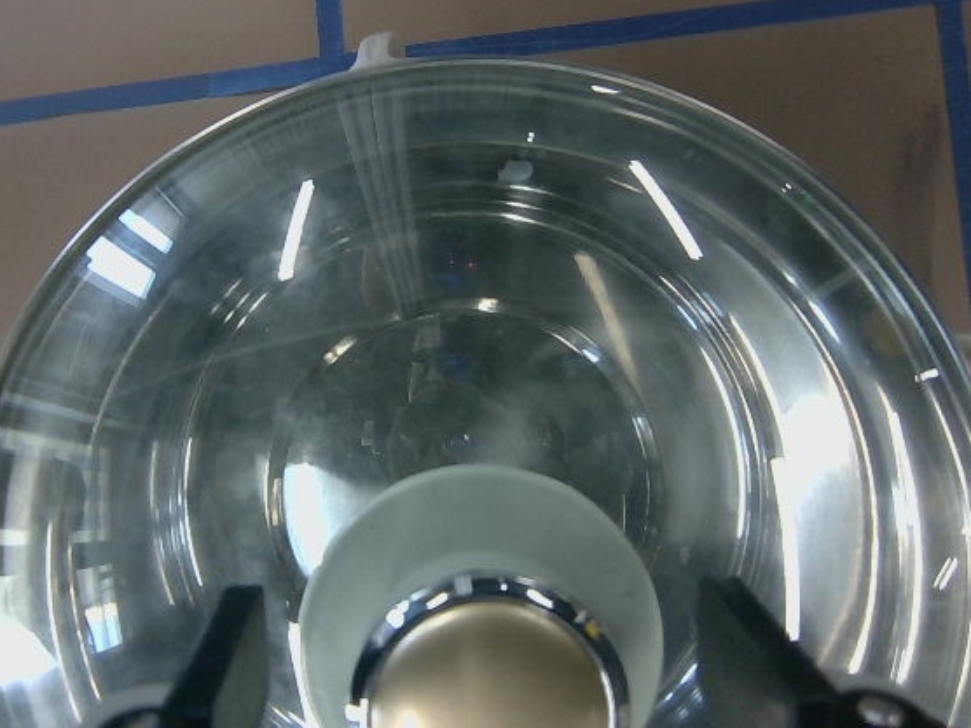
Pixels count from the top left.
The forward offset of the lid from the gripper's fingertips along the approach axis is 104 mm.
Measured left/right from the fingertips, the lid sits 12 mm to the left.
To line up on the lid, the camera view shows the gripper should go up.
